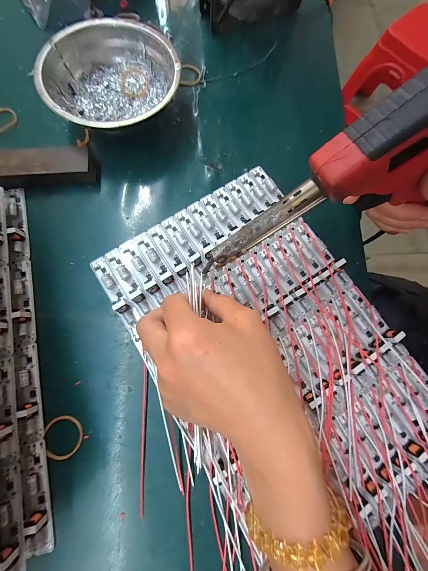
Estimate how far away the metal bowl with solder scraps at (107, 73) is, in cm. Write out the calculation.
Opposite edges: (32, 71), (181, 71)
Actual size: about 14.9 cm
Size in pixels = 181 - 32 = 149 px
Focal length: about 230 px
Depth = focal length * actual size / size in pixels = 230 * 14.9 / 149 = 23.0 cm
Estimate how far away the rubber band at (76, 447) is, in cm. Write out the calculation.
Opposite edges: (64, 415), (64, 460)
Actual size: about 3.6 cm
Size in pixels = 460 - 415 = 45 px
Depth = focal length * actual size / size in pixels = 230 * 3.6 / 45 = 18.4 cm
